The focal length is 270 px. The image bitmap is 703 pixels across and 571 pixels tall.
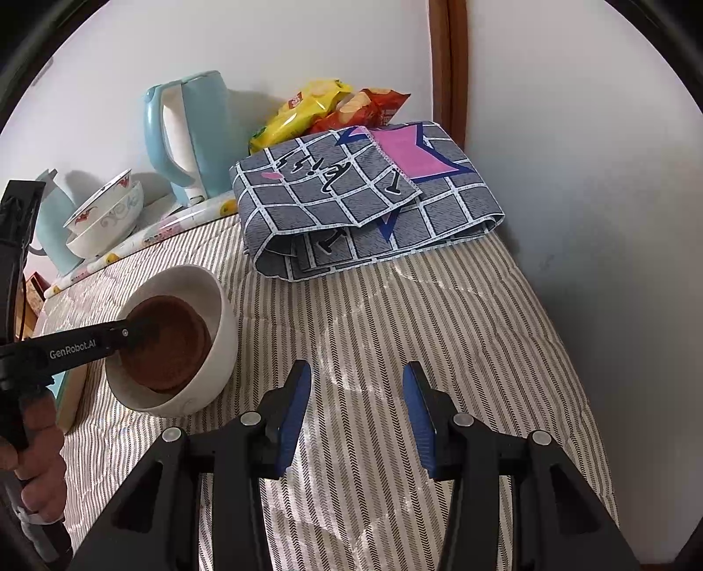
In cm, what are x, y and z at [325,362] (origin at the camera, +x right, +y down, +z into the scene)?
(-2.3, 4.6, 19.5)

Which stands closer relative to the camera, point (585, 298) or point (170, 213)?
point (585, 298)

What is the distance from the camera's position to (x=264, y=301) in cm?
23.2

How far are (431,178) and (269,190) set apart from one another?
16.7 cm

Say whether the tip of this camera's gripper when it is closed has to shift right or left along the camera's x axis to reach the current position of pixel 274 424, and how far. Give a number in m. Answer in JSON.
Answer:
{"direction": "left", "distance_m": 0.027}

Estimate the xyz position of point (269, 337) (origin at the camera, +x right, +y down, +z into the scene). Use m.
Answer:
(-0.070, 0.031, 0.211)

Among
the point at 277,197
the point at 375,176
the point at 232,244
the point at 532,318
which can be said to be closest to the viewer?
the point at 532,318

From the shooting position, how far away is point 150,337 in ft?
0.52

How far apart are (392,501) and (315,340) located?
0.13m

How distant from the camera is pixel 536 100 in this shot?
22.1 centimetres

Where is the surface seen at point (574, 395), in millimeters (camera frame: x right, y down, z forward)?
(171, 76, 152)

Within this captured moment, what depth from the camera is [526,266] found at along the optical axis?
37.8cm

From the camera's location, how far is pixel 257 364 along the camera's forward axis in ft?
0.65

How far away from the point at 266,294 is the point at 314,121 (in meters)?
0.27

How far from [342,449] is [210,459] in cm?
11.0

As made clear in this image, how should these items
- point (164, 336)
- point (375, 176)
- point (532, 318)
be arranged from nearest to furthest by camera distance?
point (164, 336)
point (532, 318)
point (375, 176)

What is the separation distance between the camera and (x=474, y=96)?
0.35 metres

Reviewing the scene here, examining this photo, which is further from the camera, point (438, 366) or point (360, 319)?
point (360, 319)

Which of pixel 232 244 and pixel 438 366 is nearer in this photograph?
pixel 438 366

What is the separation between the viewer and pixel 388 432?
0.16m

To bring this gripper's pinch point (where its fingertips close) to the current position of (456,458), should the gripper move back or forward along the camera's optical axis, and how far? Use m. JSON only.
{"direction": "back", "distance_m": 0.064}

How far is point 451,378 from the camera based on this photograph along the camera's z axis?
17.8 cm

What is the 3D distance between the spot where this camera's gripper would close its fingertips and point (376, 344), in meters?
0.07

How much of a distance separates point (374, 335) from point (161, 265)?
0.30m

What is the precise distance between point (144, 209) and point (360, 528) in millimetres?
626

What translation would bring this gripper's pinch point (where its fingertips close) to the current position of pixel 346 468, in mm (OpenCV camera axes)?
(-8, 71, 18)

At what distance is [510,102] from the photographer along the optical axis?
27.3 cm
